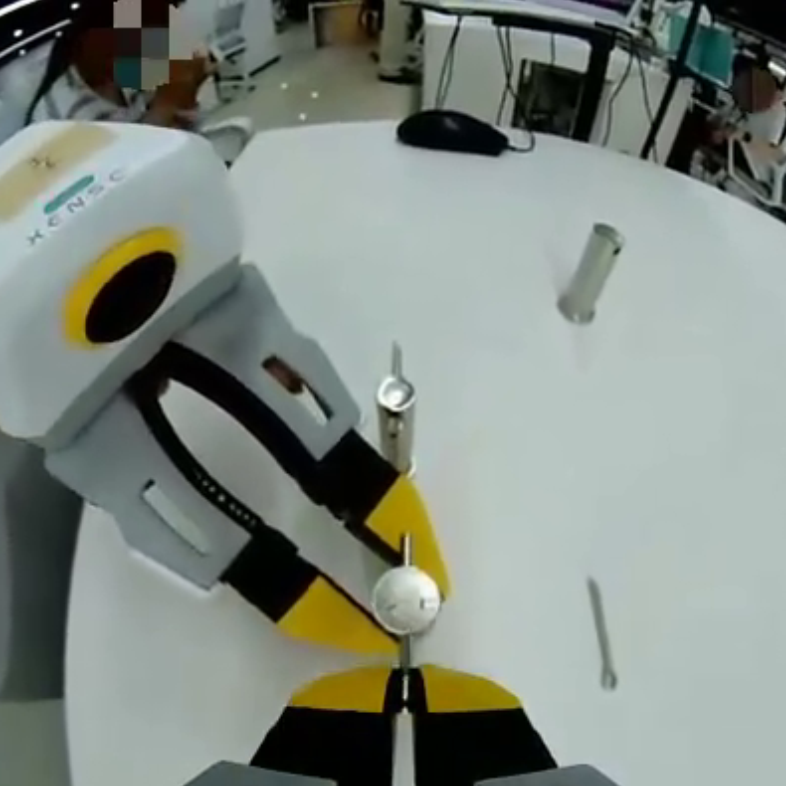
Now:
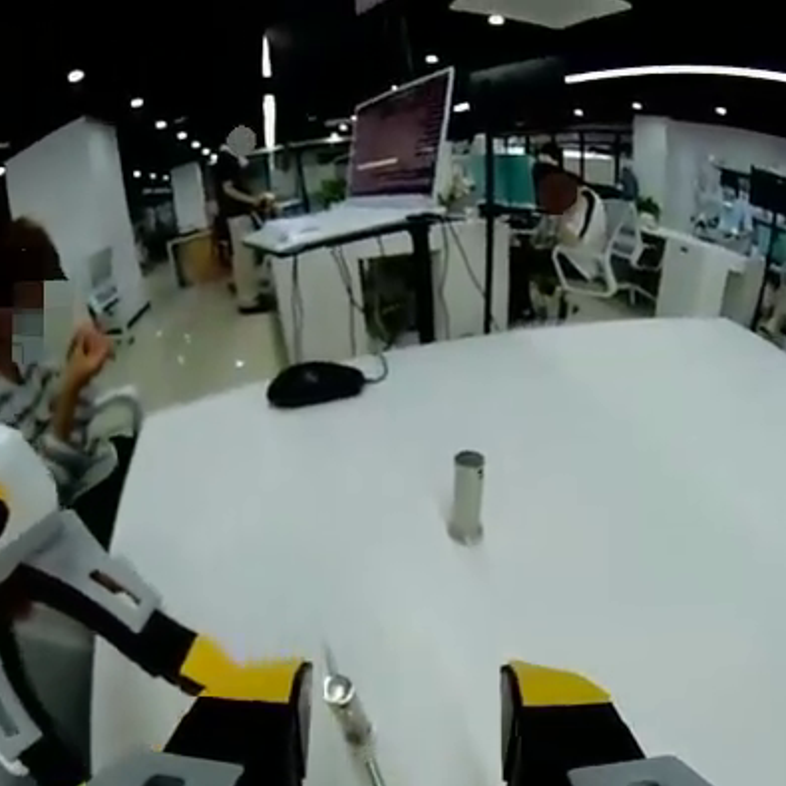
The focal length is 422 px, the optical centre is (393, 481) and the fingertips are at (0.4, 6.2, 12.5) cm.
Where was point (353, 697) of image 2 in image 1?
[409, 408]
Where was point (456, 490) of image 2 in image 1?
[583, 260]
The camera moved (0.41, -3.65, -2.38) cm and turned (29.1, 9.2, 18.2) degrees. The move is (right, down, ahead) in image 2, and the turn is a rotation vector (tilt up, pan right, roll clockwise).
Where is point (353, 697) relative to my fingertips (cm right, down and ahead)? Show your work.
Same point in image 1: (409, 408)
Lens distortion: too large to triangulate
Estimated depth ≈ 15.4 cm
Right of the camera ≈ -1.6 cm
Down from the camera ≈ 8.7 cm
Offset = (right, down, depth) - fingertips = (-1.6, 8.7, 15.4) - (0.4, 6.2, 12.5) = (-2.0, 2.5, 2.9) cm
Is that point where the fingertips would close? no
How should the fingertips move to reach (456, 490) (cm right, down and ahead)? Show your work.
Same point in image 1: (583, 260)
Lens distortion: too large to triangulate
Estimated depth ≈ 26.8 cm
Right of the camera = (x - centre x) · depth / focal length = (456 - 393) · 26.8 / 422 = 4.0 cm
Down from the camera = (y - centre y) · depth / focal length = (490 - 481) · 26.8 / 422 = 0.6 cm
Offset = (right, down, depth) - fingertips = (4.0, 0.6, 26.8) - (0.4, 6.2, 12.5) = (3.6, -5.6, 14.3) cm
Is that point where the fingertips would close? no
